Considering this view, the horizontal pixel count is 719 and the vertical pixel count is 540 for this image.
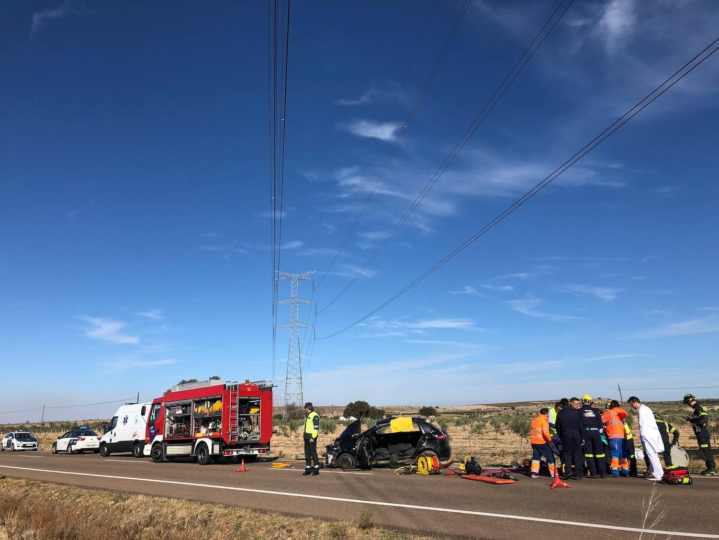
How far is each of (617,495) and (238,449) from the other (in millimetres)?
14619

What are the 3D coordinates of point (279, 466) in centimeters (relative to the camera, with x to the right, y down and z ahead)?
(-285, 703, 1773)

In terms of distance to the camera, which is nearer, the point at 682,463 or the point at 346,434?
the point at 682,463

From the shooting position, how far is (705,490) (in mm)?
10109

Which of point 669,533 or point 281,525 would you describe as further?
point 281,525

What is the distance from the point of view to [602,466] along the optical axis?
12664 mm

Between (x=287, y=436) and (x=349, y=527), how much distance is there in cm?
3297

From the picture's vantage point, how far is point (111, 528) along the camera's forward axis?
763 centimetres

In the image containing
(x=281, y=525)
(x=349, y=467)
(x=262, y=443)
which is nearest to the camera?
(x=281, y=525)

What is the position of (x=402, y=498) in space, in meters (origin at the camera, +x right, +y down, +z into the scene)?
(0.88, 4.71, 10.25)

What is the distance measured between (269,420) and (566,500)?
14169 millimetres

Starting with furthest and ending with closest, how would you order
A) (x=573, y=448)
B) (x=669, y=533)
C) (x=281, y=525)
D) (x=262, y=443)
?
(x=262, y=443) → (x=573, y=448) → (x=281, y=525) → (x=669, y=533)

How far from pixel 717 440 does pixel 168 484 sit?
97.4ft

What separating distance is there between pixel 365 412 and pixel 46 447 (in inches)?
1580

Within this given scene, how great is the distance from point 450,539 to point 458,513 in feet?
5.89

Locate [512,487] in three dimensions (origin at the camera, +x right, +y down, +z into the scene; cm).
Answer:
(343, 488, 1116)

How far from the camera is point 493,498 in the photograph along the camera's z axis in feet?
32.3

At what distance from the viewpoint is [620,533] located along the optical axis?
23.1ft

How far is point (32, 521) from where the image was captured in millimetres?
8531

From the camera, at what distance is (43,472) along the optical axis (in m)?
18.3

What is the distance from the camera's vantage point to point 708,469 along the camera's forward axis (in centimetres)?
1236

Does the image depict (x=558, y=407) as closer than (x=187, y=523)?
No

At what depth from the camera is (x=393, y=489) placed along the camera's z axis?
37.4ft
